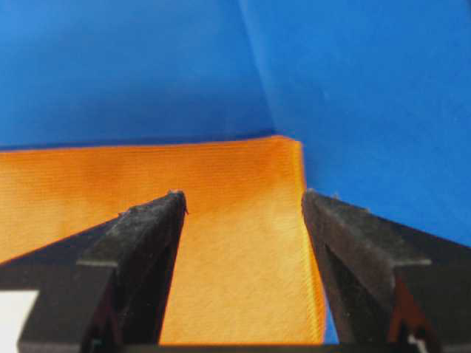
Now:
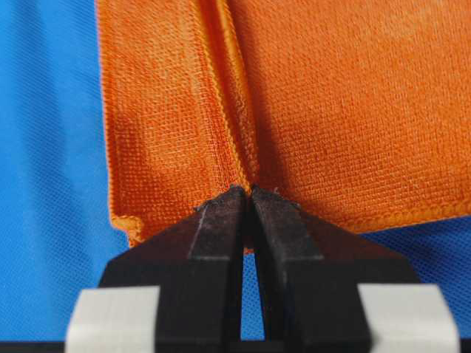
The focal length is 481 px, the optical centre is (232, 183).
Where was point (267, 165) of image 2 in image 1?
out of view
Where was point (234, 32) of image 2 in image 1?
out of view
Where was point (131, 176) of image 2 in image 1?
out of view
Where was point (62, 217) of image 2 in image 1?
out of view
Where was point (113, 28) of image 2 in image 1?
out of view
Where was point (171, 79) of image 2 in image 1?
out of view
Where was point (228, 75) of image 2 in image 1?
out of view
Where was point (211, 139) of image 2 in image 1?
out of view
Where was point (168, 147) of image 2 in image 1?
out of view
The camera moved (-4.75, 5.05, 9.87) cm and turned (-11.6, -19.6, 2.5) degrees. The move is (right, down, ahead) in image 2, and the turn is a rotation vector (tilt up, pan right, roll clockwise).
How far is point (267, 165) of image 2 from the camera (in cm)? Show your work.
In image 1: out of view, so can't triangulate
Depth by eye ≈ 18.0 cm
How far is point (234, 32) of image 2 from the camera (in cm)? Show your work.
In image 1: out of view, so can't triangulate
Depth by eye ≈ 18.3 cm
